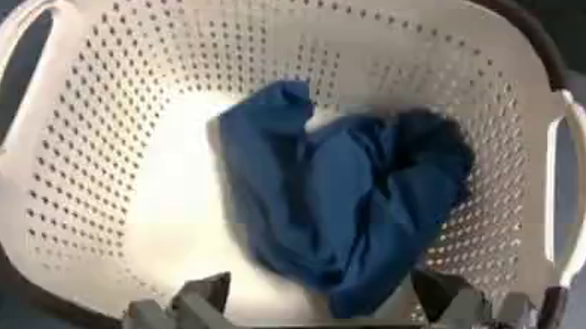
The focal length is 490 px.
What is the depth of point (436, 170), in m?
0.457
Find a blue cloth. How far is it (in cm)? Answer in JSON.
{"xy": [348, 191], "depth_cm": 46.9}
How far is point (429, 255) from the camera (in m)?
0.492
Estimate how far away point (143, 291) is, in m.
0.474
